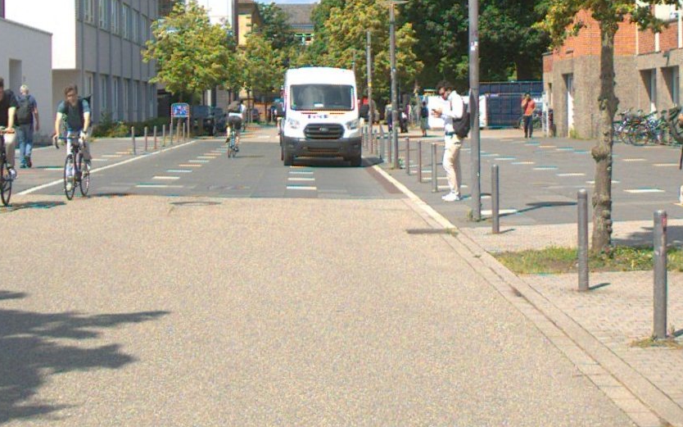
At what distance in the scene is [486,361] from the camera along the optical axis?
26.3 feet

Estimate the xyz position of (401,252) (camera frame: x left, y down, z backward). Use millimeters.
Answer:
(-617, 380, -13669)

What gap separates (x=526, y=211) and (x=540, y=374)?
10530 mm

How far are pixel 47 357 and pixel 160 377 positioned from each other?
866mm

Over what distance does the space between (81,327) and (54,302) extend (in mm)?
1169

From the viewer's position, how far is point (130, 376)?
739 centimetres

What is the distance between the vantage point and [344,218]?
17399mm

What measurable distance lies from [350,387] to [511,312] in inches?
107

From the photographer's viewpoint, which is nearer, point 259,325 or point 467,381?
point 467,381

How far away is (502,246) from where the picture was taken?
14130 mm

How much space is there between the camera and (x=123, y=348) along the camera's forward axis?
8150mm

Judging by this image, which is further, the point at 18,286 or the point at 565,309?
the point at 18,286

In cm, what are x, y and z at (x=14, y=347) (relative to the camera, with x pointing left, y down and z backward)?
(202, 78, -817)

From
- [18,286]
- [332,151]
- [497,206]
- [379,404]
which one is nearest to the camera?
[379,404]

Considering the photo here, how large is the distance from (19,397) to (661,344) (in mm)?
3943

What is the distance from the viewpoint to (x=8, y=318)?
926 cm

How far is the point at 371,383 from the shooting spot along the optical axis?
24.2ft

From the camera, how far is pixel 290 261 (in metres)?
12.7

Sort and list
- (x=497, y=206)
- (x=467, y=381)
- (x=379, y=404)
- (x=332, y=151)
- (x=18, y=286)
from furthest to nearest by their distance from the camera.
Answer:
1. (x=332, y=151)
2. (x=497, y=206)
3. (x=18, y=286)
4. (x=467, y=381)
5. (x=379, y=404)

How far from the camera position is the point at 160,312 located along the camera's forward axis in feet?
31.1

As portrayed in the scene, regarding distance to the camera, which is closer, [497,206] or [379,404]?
[379,404]

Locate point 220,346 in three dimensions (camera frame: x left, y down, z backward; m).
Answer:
(0.75, 0.78, -8.27)

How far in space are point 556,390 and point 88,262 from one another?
20.4 feet
